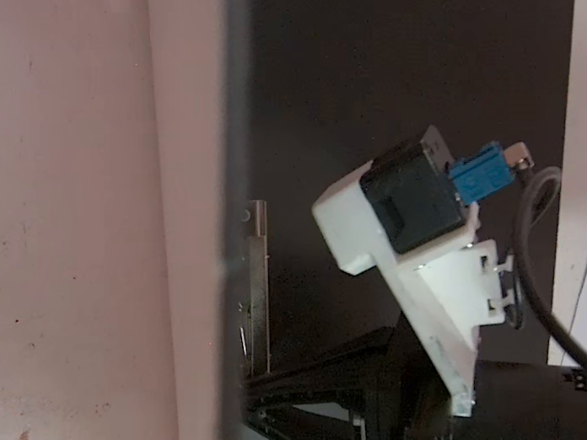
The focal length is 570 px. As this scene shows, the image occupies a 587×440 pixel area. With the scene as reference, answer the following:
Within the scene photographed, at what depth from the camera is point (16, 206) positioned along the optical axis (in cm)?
23.0

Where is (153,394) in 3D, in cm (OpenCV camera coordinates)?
(-6.9, 8.0, 26.2)

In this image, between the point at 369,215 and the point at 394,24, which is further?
the point at 394,24

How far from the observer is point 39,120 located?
23.6cm

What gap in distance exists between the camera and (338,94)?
12.41 inches

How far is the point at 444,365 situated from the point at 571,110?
0.821 ft

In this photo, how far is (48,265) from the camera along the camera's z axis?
236 mm

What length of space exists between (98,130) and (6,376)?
0.362 feet

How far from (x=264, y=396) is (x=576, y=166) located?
26.5 centimetres

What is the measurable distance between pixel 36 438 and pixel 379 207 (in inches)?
6.89

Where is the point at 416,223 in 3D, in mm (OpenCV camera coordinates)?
(40, 3, 210)

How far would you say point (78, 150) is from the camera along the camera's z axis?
0.801 feet

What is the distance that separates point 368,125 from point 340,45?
0.133 ft

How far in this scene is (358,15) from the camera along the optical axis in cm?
32.1

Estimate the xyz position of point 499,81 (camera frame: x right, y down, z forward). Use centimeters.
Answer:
(11.4, -7.1, 37.5)

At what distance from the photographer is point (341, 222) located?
0.709 feet

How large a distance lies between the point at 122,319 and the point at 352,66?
0.170 meters

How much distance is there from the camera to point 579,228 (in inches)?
16.51

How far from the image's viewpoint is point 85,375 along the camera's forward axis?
0.244 m
